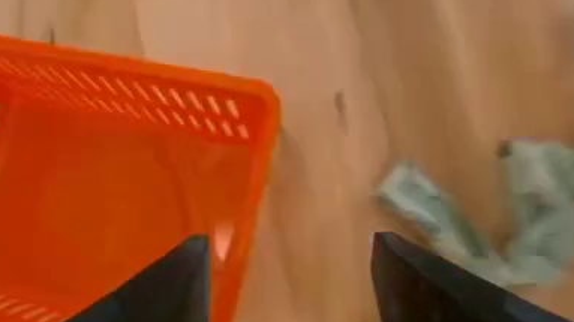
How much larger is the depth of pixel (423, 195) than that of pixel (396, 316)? about 3.8 in
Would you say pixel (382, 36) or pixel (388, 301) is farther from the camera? pixel (382, 36)
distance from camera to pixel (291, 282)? about 7.8 in
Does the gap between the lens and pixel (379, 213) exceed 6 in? yes
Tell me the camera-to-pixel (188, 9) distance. about 8.7 in
